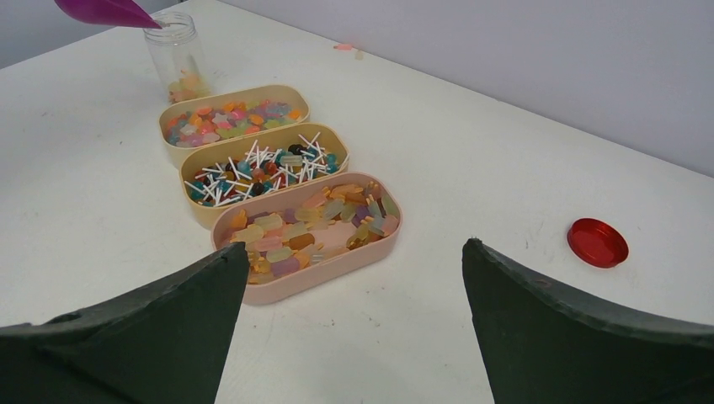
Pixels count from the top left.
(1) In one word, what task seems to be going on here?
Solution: Filling
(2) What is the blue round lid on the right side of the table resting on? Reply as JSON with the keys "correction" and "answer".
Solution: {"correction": "The round lid is red, not blue.", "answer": "the white table"}
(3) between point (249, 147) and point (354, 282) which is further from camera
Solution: point (249, 147)
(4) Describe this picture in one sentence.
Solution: Three oblong containers of colorful candies sit on a white table, with a clear jar and a purple object at the back, a red lid off to the right, and two dark gripper fingers in the foreground.
